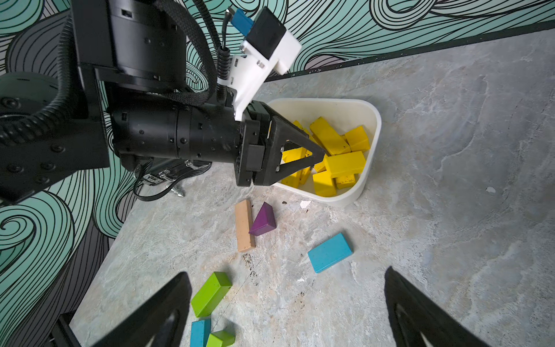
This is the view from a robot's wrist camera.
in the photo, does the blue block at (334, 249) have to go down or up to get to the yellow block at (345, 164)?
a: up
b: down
a
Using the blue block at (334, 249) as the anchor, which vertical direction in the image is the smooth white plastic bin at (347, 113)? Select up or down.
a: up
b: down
a
